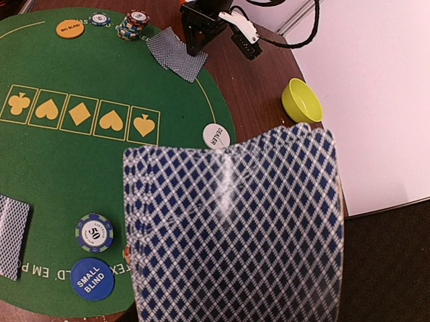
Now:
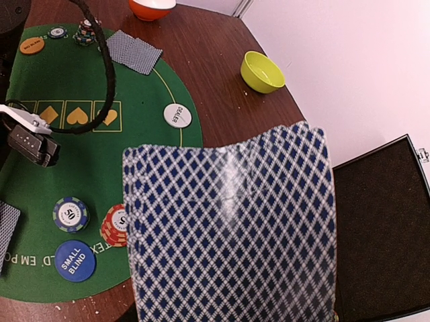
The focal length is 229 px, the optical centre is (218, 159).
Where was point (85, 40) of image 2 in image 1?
[129, 34]
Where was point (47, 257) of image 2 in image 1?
[62, 271]
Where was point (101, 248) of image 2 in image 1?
[122, 269]
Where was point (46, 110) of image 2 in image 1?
[77, 107]
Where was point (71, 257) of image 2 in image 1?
[89, 276]
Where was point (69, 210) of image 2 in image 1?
[94, 229]
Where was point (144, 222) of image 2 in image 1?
on the gripper
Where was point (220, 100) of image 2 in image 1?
[258, 126]
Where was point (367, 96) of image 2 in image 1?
[398, 145]
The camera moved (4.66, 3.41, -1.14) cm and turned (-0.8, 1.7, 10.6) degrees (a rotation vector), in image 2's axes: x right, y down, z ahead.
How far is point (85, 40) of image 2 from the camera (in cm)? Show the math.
Same point in image 1: (129, 34)
Lens distortion: too large to triangulate
Depth ≈ 32.7 cm
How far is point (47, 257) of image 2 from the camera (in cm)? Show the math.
Same point in image 1: (62, 271)
Lens distortion: too large to triangulate
Depth ≈ 19.0 cm
